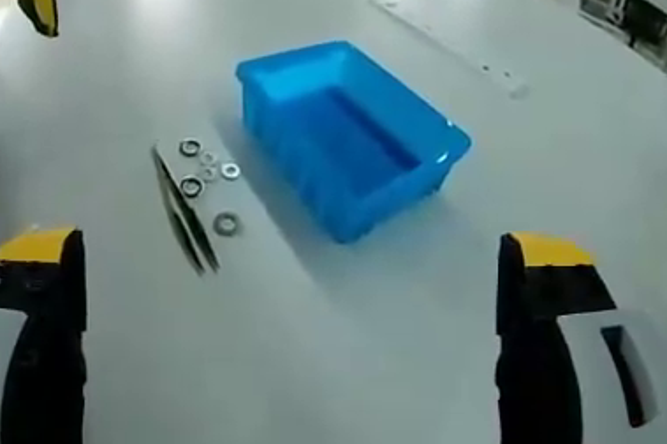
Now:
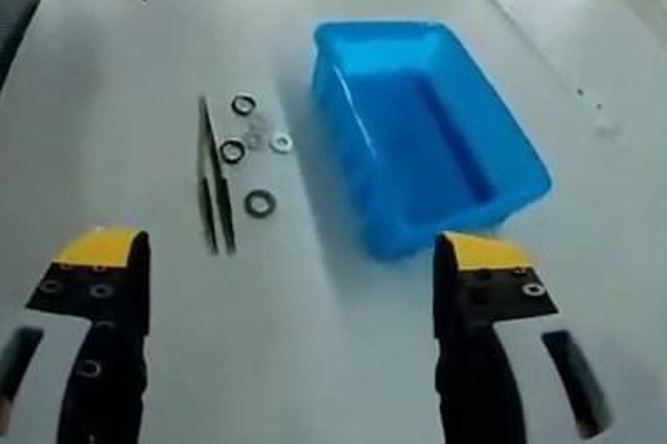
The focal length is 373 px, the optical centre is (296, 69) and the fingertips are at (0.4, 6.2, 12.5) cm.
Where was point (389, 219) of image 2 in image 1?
[337, 202]
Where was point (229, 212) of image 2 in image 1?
[204, 236]
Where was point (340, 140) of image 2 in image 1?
[279, 155]
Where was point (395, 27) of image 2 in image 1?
[303, 52]
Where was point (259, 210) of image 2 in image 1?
[227, 229]
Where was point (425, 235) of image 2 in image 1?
[372, 211]
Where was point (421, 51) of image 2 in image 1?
[331, 68]
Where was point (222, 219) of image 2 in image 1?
[199, 243]
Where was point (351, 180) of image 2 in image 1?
[297, 186]
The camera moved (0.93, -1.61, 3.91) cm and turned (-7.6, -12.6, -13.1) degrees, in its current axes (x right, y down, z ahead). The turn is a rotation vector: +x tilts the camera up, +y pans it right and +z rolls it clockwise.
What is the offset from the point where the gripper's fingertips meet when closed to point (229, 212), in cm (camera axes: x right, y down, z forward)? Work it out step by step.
In image 1: (204, 236)
Lens distortion: too large to triangulate
Depth ≈ 20.9 cm
Right of the camera ≈ -4.0 cm
Down from the camera ≈ 8.5 cm
Offset = (right, down, depth) − fingertips = (-4.0, 8.5, 20.9) − (0.4, 6.2, 12.5) = (-4.4, 2.3, 8.4) cm
Between the fingers? no
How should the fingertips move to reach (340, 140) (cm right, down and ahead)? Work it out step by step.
In image 1: (279, 155)
Lens distortion: small
Without the rotation = (279, 155) rotated by (7.6, 12.6, 13.1) degrees = (347, 108)
Shift in y = 108 − 140 = -32 px
Pixels from centre = 108 − 69 = 39 px
Depth = (focal length × move down − pixels from centre × move ahead) ÷ shift = (373 × (-1.61) − 39 × 3.91) ÷ (-32) = (-600.53 − 152.49) ÷ (-32) = -753.02 ÷ (-32) = 23.5 cm
Right of the camera = (x − centre x) × depth ÷ focal length = (340 − 296) × 23.5 ÷ 373 = 2.8 cm
Down from the camera = (y − centre y) × depth ÷ focal length = (140 − 69) × 23.5 ÷ 373 = 4.5 cm
Offset = (right, down, depth) − fingertips = (2.8, 4.5, 23.5) − (0.4, 6.2, 12.5) = (2.4, -1.7, 11.0) cm
Between the fingers? no
